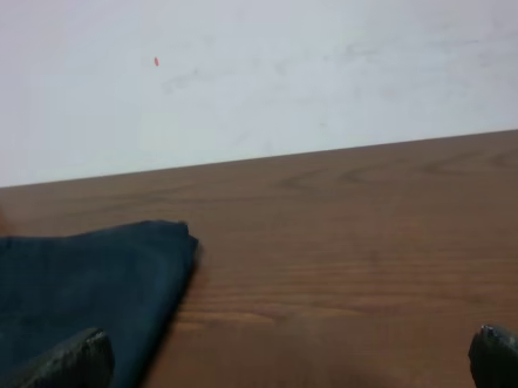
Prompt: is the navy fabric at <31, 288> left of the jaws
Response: Yes.

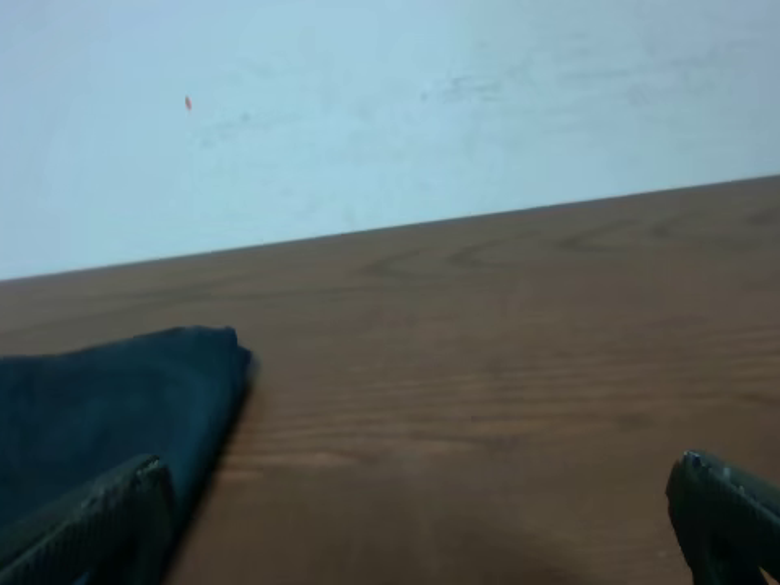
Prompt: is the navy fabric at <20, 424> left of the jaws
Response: Yes.

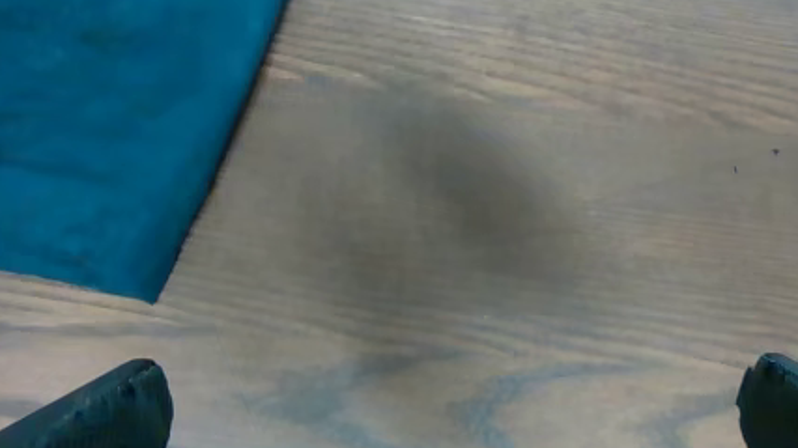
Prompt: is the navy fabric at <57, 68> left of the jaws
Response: Yes.

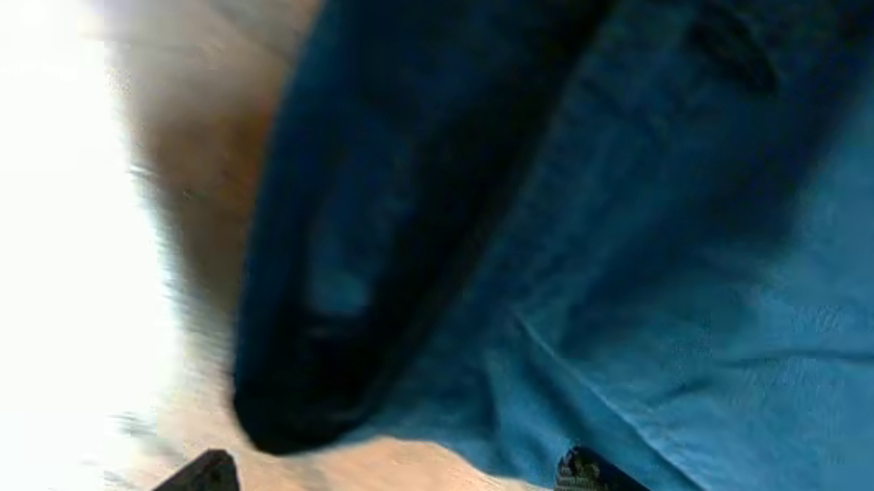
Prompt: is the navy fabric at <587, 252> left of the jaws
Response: No.

